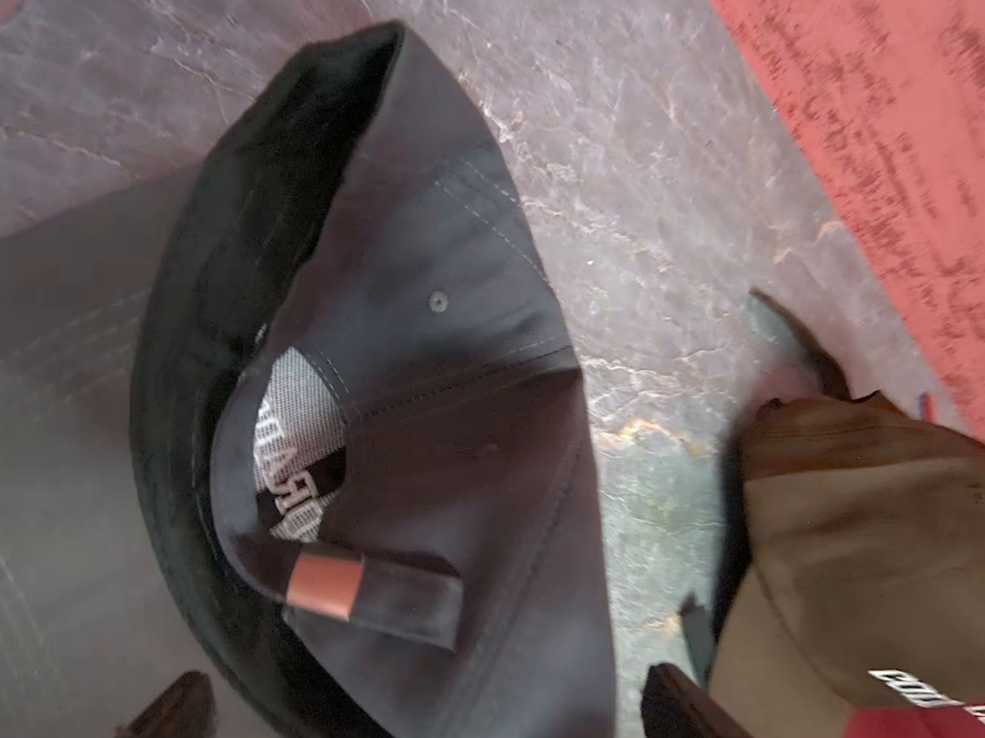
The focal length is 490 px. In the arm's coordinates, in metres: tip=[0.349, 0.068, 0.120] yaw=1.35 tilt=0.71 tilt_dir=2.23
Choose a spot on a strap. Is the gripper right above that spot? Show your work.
Strap: pixel (407, 604)
Going straight down, the gripper lands at: (347, 617)
Error right in the image ≈ 0.015 m
Error up in the image ≈ 0.003 m
Image right, in the arm's axes = (cos(yaw), sin(yaw)) = (cos(1.35), sin(1.35)) = (0.219, 0.976)
Image up, in the arm's axes = (-sin(yaw), cos(yaw)) = (-0.976, 0.219)
Move = error right * image right + error up * image up = 0.015 * (0.219, 0.976) + 0.003 * (-0.976, 0.219) = (0.000, 0.015) m
New position = tip + move = (0.349, 0.068) + (0.000, 0.015) = (0.349, 0.083) m
Distance to move = sqrt(0.000^2 + 0.015^2) = 0.015 m
Lined up (within 0.02 m)? 0.015 < 0.02, so yes
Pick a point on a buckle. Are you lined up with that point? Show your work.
Buckle: pixel (325, 578)
Going straight down, the gripper lands at: (347, 617)
Error right in the image ≈ -0.004 m
Error up in the image ≈ 0.009 m
Image right, in the arm's axes = (cos(yaw), sin(yaw)) = (cos(1.35), sin(1.35)) = (0.219, 0.976)
Image up, in the arm's axes = (-sin(yaw), cos(yaw)) = (-0.976, 0.219)
Move = error right * image right + error up * image up = -0.004 * (0.219, 0.976) + 0.009 * (-0.976, 0.219) = (-0.010, -0.002) m
New position = tip + move = (0.349, 0.068) + (-0.010, -0.002) = (0.339, 0.066) m
Distance to move = sqrt((-0.010)^2 + (-0.002)^2) = 0.010 m
Lined up (within 0.02 m)? 0.010 < 0.02, so yes
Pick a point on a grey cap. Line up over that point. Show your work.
Grey cap: pixel (453, 404)
Going straight down, the gripper lands at: (347, 617)
Error right in the image ≈ 0.049 m
Error up in the image ≈ 0.059 m
Image right, in the arm's axes = (cos(yaw), sin(yaw)) = (cos(1.35), sin(1.35)) = (0.219, 0.976)
Image up, in the arm's axes = (-sin(yaw), cos(yaw)) = (-0.976, 0.219)
Move = error right * image right + error up * image up = 0.049 * (0.219, 0.976) + 0.059 * (-0.976, 0.219) = (-0.047, 0.061) m
New position = tip + move = (0.349, 0.068) + (-0.047, 0.061) = (0.302, 0.129) m
Distance to move = sqrt((-0.047)^2 + 0.061^2) = 0.077 m
Lined up to begin with (within 0.02 m)? 0.077 >= 0.02, so no
